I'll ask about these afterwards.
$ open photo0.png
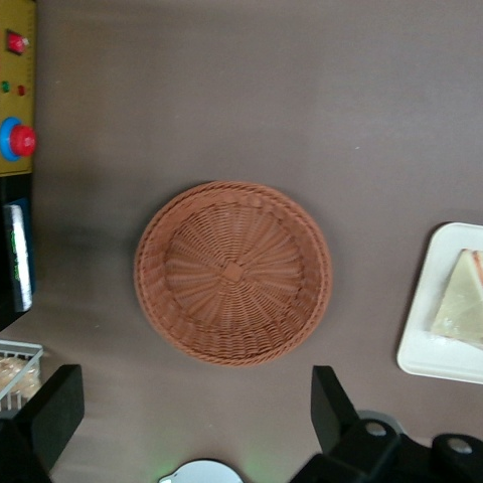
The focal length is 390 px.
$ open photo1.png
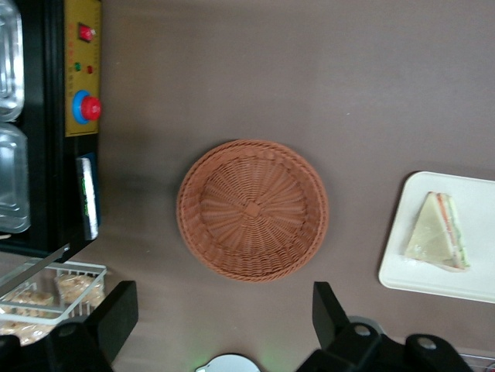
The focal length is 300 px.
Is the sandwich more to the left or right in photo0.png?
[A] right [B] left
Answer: A
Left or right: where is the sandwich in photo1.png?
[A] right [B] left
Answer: A
